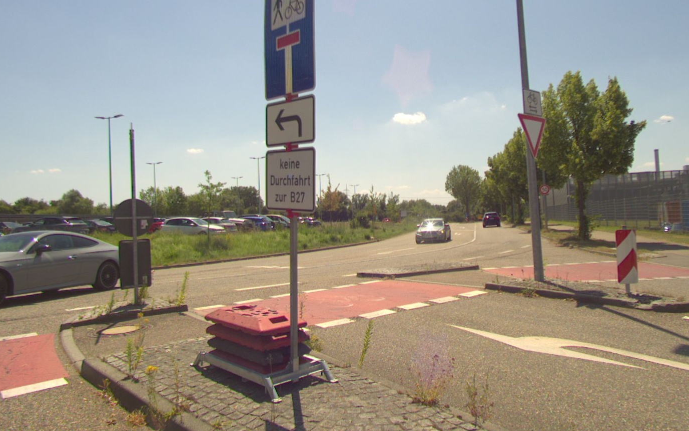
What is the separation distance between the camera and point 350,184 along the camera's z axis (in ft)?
10.9

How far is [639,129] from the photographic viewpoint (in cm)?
2047

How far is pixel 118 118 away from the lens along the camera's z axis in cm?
4312

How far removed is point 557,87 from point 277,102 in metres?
22.2

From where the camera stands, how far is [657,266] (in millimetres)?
12462

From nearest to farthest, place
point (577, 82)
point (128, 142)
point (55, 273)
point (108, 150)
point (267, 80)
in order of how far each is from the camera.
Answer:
point (267, 80), point (128, 142), point (55, 273), point (577, 82), point (108, 150)

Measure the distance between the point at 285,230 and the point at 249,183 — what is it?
3246 cm

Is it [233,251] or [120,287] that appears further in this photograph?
[233,251]

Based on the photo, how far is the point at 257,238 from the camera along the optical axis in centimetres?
2916

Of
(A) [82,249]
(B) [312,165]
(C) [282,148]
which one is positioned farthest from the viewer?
(A) [82,249]

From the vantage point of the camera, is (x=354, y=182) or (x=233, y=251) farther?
(x=233, y=251)

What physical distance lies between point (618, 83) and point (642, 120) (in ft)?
6.12

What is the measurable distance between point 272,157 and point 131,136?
5177 mm

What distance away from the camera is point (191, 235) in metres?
28.9

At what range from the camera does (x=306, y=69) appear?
3.38m

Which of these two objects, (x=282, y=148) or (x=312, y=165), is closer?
(x=312, y=165)

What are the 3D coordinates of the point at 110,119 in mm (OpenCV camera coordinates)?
(-20049, -8033, 43221)

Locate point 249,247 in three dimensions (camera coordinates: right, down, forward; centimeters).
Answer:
(-494, 163, 2649)

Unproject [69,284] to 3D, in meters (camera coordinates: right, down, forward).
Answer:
(-5.98, 1.45, 11.15)

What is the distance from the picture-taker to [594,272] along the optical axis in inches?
451

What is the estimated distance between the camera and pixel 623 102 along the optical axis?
20815mm

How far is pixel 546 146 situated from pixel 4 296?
20.5 m

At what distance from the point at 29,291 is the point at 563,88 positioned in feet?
70.3
